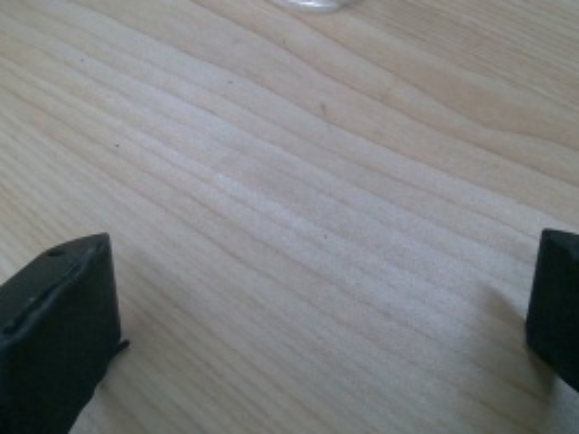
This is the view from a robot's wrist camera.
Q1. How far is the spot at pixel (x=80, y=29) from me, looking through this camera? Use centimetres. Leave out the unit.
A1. 14.2

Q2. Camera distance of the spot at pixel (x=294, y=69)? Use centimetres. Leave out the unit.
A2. 13.5

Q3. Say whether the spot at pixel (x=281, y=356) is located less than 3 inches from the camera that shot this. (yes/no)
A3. no

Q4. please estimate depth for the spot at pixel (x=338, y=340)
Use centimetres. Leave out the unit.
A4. 9.8

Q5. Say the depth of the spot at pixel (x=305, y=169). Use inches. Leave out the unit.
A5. 4.7

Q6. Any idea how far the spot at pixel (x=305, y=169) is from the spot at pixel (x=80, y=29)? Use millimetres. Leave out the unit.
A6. 84

